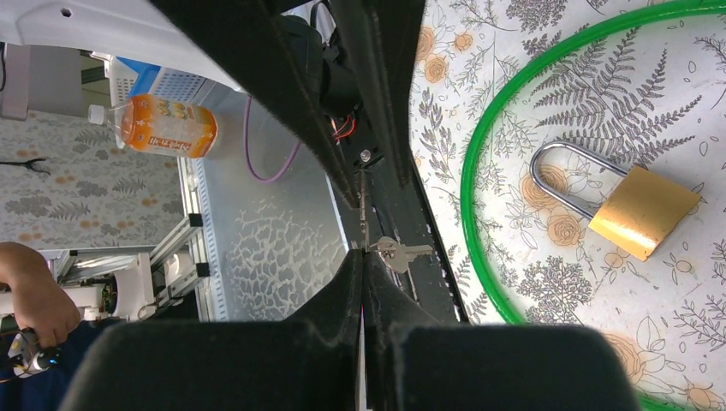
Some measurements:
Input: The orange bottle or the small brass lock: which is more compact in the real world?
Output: The small brass lock
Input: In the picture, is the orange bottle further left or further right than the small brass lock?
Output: Left
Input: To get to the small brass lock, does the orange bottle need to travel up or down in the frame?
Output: Down
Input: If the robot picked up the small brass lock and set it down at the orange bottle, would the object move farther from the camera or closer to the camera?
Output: Farther
